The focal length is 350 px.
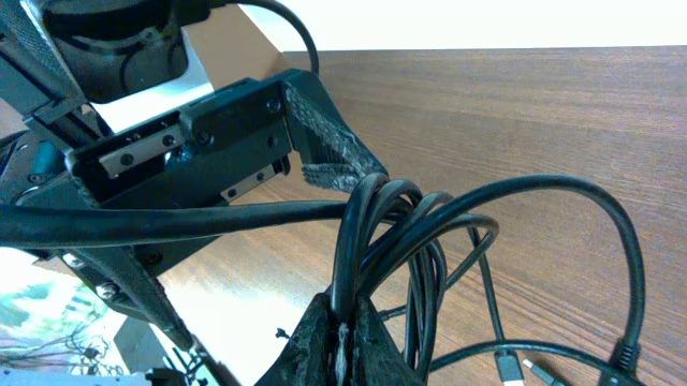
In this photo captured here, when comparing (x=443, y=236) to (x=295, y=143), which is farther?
(x=443, y=236)

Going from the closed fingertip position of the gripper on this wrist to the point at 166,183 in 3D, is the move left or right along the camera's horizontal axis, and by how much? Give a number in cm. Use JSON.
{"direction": "left", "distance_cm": 8.5}

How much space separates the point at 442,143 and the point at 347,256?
0.541 metres

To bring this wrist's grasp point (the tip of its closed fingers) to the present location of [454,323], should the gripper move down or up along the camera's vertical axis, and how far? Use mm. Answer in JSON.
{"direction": "down", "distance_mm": 135}

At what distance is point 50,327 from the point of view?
86.89 inches

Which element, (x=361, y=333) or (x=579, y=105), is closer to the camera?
(x=361, y=333)

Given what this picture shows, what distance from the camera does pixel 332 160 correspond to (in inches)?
7.56

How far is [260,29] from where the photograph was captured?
1022 millimetres

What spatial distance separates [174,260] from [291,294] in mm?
454

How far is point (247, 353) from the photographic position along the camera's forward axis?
23.60 inches

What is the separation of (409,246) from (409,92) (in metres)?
0.638

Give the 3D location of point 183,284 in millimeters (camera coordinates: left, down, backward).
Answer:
(358, 212, -787)

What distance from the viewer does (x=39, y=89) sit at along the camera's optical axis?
183mm

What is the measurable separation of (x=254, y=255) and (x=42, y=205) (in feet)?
1.935

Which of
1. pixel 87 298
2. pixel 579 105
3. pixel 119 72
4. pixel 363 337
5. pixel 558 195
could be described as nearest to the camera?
pixel 363 337

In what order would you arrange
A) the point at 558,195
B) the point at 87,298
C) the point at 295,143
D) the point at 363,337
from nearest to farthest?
the point at 363,337
the point at 295,143
the point at 558,195
the point at 87,298

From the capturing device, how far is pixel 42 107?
19.0cm

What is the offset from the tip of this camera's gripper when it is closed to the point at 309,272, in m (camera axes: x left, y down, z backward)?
(0.054, 0.108, -0.514)

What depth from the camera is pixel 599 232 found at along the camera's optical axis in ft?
1.339

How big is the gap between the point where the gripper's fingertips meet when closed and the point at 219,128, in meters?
0.117

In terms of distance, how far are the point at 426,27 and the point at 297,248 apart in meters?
0.495

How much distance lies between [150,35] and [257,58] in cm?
97.3

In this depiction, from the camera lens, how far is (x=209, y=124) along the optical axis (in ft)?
0.546

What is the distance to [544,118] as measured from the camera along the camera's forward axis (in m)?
0.514

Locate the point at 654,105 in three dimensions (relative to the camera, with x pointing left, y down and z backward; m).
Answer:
(-0.402, -0.110, -0.443)

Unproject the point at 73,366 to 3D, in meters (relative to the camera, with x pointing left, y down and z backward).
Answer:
(1.794, 1.175, -2.317)

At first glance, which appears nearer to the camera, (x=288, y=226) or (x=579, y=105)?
(x=579, y=105)
